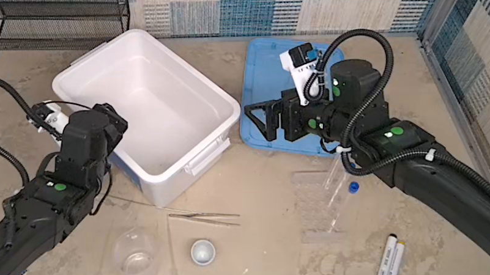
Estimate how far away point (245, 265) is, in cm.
86.0
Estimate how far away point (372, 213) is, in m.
0.928
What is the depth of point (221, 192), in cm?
95.6
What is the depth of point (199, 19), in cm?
123.1
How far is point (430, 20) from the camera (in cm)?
123.0
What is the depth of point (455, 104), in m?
1.161
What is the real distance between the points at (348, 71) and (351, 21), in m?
0.665
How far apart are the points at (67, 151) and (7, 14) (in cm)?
66.4
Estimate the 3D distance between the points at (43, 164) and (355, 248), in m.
0.606
